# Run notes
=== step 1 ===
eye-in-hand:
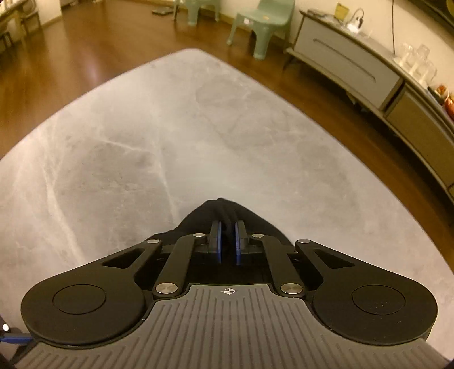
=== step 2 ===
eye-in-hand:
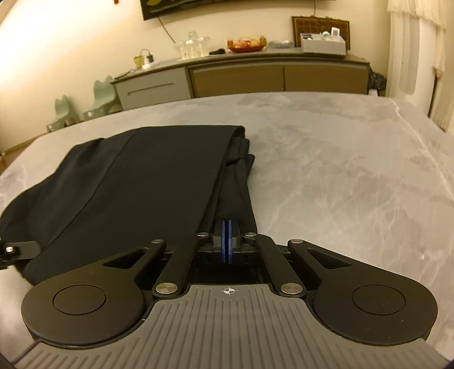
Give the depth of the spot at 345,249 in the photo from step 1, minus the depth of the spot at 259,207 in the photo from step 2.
3.5 centimeters
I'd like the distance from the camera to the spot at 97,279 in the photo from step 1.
5.6 centimeters
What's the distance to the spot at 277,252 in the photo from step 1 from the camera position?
8.2 centimeters
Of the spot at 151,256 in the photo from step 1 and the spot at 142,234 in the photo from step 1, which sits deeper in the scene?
The spot at 142,234 in the photo from step 1
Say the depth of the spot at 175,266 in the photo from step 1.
7.0 centimeters
